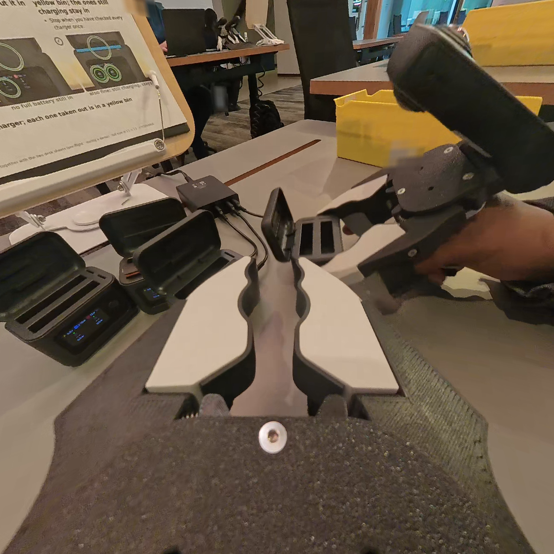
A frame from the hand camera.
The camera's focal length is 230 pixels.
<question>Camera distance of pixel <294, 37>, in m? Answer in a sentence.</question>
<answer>Along the camera's viewing axis, pixel <294, 37> is 0.992 metres out.</answer>
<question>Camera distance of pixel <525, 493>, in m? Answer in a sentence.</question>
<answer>Along the camera's viewing axis, pixel <525, 493> is 0.133 metres out.</answer>
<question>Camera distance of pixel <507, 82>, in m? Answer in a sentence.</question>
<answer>Along the camera's viewing axis, pixel <507, 82> is 0.440 metres out.</answer>
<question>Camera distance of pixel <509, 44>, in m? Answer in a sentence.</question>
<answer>Along the camera's viewing axis, pixel <509, 44> is 0.543 metres out.</answer>
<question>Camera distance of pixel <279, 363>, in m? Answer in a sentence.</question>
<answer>Along the camera's viewing axis, pixel <279, 363> is 0.197 metres out.</answer>
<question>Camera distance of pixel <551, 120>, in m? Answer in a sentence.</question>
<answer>Along the camera's viewing axis, pixel <551, 120> is 0.474 metres out.</answer>
